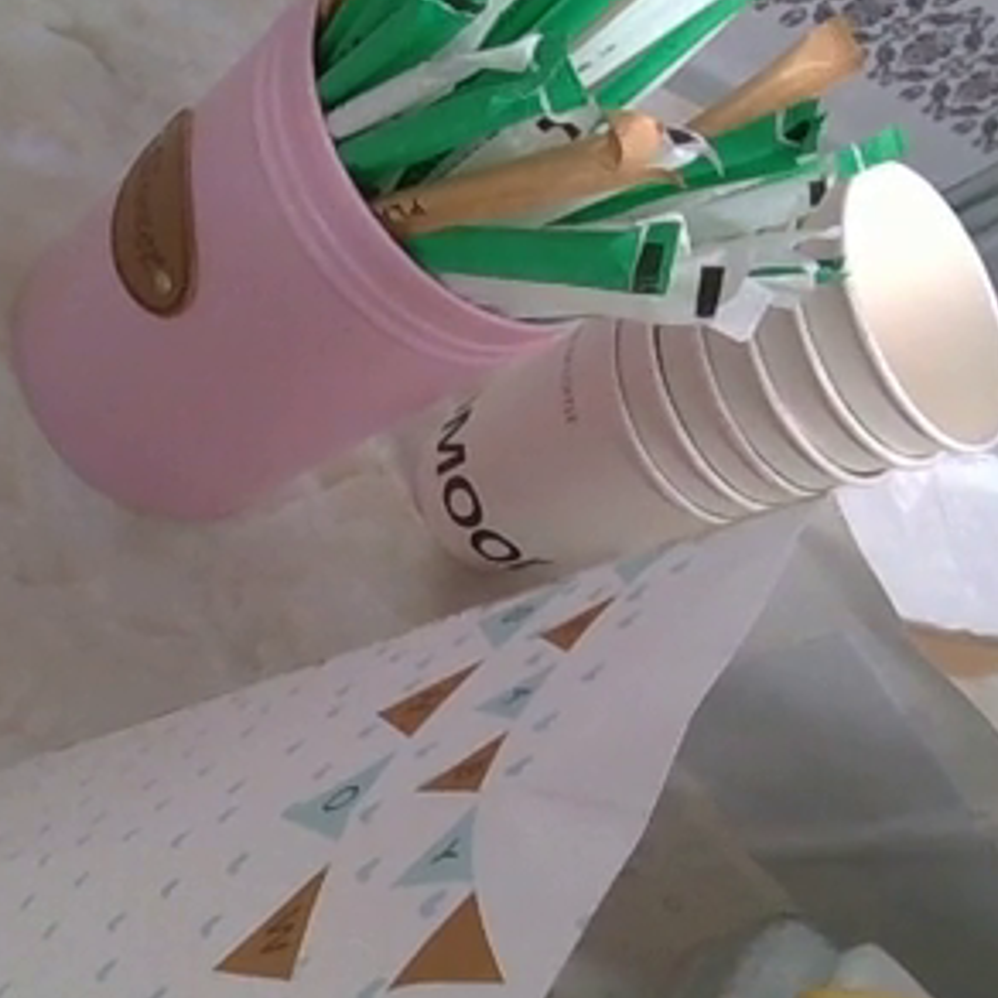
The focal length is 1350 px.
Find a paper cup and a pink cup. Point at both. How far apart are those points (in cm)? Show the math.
Paper cup: pixel (538, 476), depth ≈ 45.1 cm
Pink cup: pixel (227, 326), depth ≈ 34.2 cm
Gap across the image ≈ 9.8 cm
Depth gap = 45.1 - 34.2 = 10.9 cm
Distance = √(gap across the image² + depth gap²) = √(9.8² + 10.9²) = 14.7 cm
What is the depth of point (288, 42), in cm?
30.7
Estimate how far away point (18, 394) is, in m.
0.41
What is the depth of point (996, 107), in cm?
81.0
